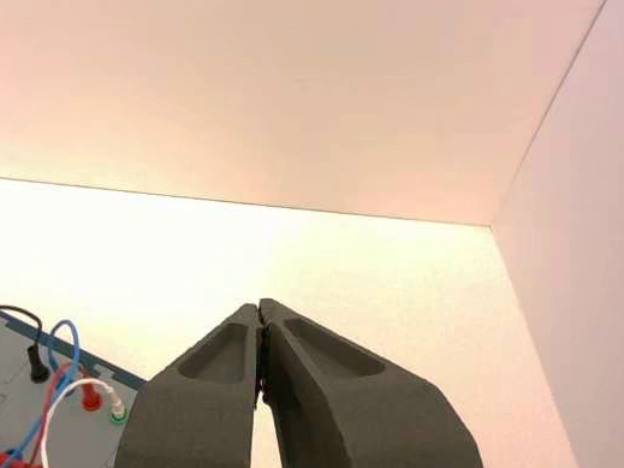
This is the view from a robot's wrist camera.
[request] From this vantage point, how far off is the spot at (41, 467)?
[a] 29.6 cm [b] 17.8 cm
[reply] a
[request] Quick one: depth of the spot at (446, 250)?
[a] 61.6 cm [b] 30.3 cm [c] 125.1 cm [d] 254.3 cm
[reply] a
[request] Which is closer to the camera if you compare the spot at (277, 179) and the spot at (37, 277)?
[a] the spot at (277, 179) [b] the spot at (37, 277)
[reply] b
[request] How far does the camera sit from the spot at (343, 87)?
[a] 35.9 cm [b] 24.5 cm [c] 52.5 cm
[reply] c
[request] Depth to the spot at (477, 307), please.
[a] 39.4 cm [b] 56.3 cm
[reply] b
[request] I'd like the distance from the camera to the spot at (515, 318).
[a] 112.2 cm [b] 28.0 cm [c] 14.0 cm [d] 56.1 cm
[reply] d
